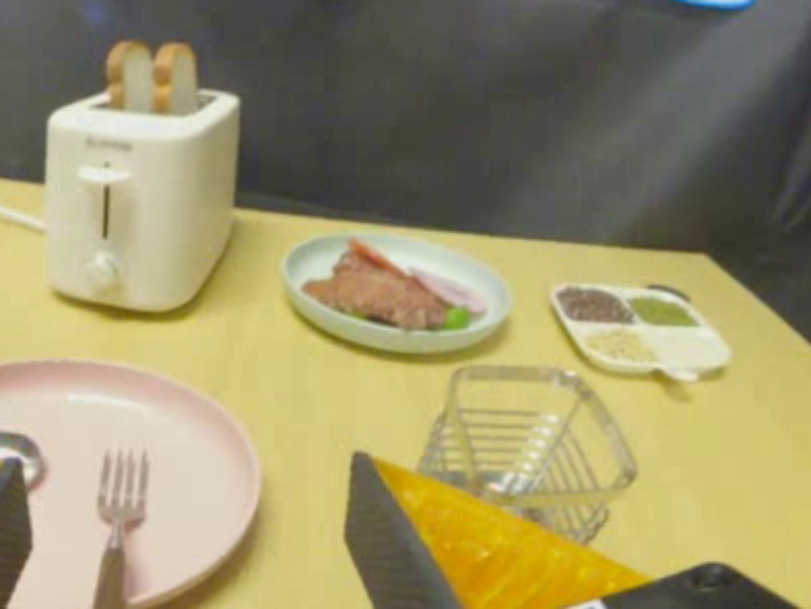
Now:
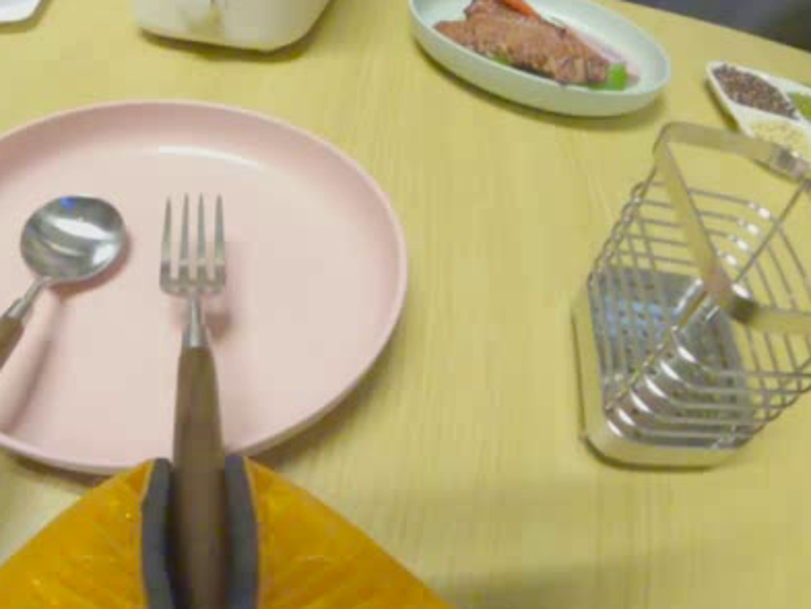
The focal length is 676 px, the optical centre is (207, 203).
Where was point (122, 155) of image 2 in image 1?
[36, 400]
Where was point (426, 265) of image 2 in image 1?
[283, 491]
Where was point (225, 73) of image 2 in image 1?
[124, 332]
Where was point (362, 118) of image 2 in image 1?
[236, 369]
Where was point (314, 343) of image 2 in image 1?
[190, 553]
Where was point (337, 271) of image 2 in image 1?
[209, 498]
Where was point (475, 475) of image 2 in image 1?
out of view
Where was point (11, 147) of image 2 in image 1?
out of view
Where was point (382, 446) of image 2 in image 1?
out of view
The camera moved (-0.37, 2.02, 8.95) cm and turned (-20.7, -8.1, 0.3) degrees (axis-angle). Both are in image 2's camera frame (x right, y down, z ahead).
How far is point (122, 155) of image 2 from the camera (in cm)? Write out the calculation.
Match in image 1: (36, 400)
Lens distortion: too large to triangulate
Depth ≈ 35.3 cm
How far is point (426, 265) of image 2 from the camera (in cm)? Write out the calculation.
Match in image 1: (283, 491)
Lens distortion: too large to triangulate
Depth ≈ 30.6 cm
